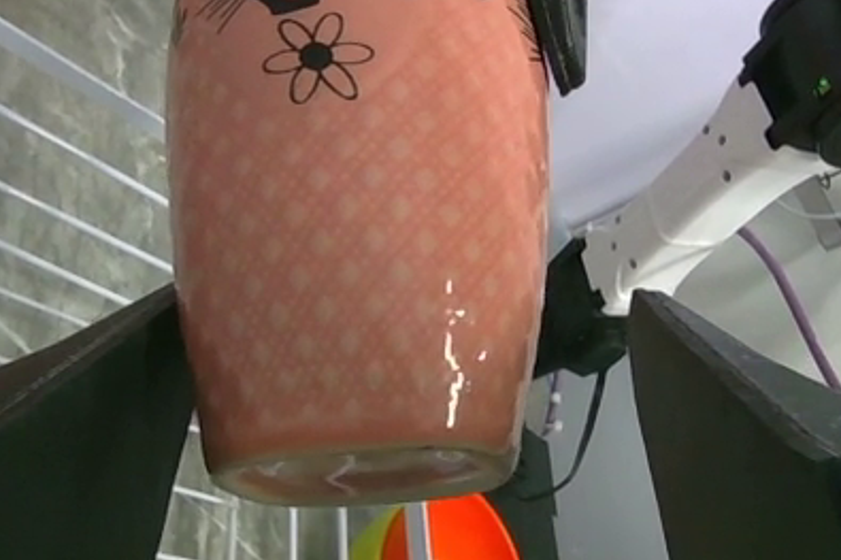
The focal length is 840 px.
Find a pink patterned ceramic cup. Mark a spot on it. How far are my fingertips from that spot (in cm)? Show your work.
Where the fingertips would meet: pixel (415, 307), depth ≈ 14.9 cm
Pink patterned ceramic cup: pixel (358, 75), depth ≈ 11.9 cm
Forward = object depth - fingertip depth = 11.9 - 14.9 = -3.0 cm
Right of the fingertips ≈ -0.7 cm
Down from the fingertips ≈ -3.7 cm
Total distance = √(forward² + right² + down²) = √((-3.0)² + (-0.7)² + (-3.7)²) = 4.8 cm
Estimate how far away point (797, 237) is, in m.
1.23
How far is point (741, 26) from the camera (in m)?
0.83
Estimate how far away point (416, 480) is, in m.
0.12
